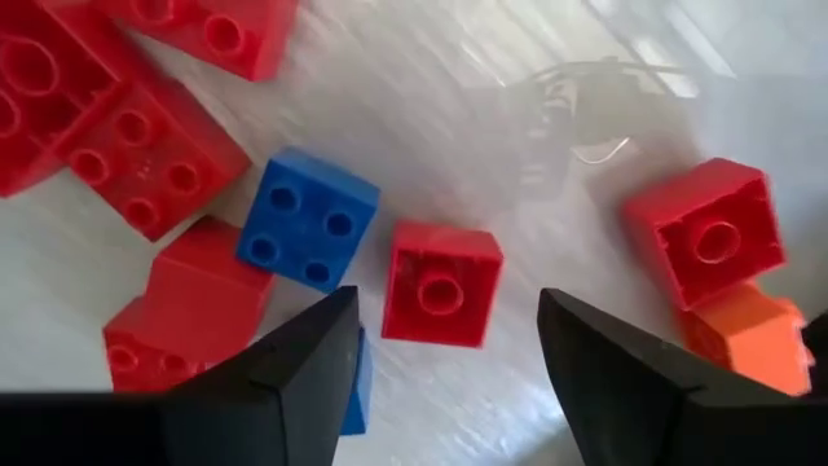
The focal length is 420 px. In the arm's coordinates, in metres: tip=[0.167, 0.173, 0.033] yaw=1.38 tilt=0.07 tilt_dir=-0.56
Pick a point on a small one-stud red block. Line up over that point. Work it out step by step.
Small one-stud red block: pixel (440, 285)
Going straight down, the gripper lands at: (448, 277)
Gap right in the picture ≈ -0.002 m
Gap up in the picture ≈ -0.004 m
Picture right, in the arm's axes = (cos(yaw), sin(yaw)) = (cos(1.38), sin(1.38)) = (0.190, 0.982)
Picture up, in the arm's axes = (-sin(yaw), cos(yaw)) = (-0.982, 0.190)
Move = gap right × picture right + gap up × picture up = -0.002 × (0.190, 0.982) + (-0.004) × (-0.982, 0.190) = (0.004, -0.003) m
New position = tip + move = (0.167, 0.173) + (0.004, -0.003) = (0.171, 0.170) m
Length of the move = √(0.004² + (-0.003)²) = 0.005 m
Lined up before the move (within 0.02 m)? 0.005 < 0.02, so yes
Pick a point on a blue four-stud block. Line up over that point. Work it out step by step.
Blue four-stud block: pixel (308, 221)
Going straight down, the gripper lands at: (448, 277)
Gap right in the picture ≈ -0.040 m
Gap up in the picture ≈ 0.016 m
Picture right, in the arm's axes = (cos(yaw), sin(yaw)) = (cos(1.38), sin(1.38)) = (0.190, 0.982)
Picture up, in the arm's axes = (-sin(yaw), cos(yaw)) = (-0.982, 0.190)
Move = gap right × picture right + gap up × picture up = -0.040 × (0.190, 0.982) + 0.016 × (-0.982, 0.190) = (-0.023, -0.036) m
New position = tip + move = (0.167, 0.173) + (-0.023, -0.036) = (0.144, 0.137) m
Length of the move = √((-0.023)² + (-0.036)²) = 0.043 m
Lined up before the move (within 0.02 m)? 0.043 ≥ 0.02, so no
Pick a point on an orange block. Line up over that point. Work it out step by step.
Orange block: pixel (758, 339)
Going straight down, the gripper lands at: (448, 277)
Gap right in the picture ≈ 0.094 m
Gap up in the picture ≈ -0.019 m
Picture right, in the arm's axes = (cos(yaw), sin(yaw)) = (cos(1.38), sin(1.38)) = (0.190, 0.982)
Picture up, in the arm's axes = (-sin(yaw), cos(yaw)) = (-0.982, 0.190)
Move = gap right × picture right + gap up × picture up = 0.094 × (0.190, 0.982) + (-0.019) × (-0.982, 0.190) = (0.037, 0.089) m
New position = tip + move = (0.167, 0.173) + (0.037, 0.089) = (0.204, 0.262) m
Length of the move = √(0.037² + 0.089²) = 0.096 m
Lined up before the move (within 0.02 m)? 0.096 ≥ 0.02, so no
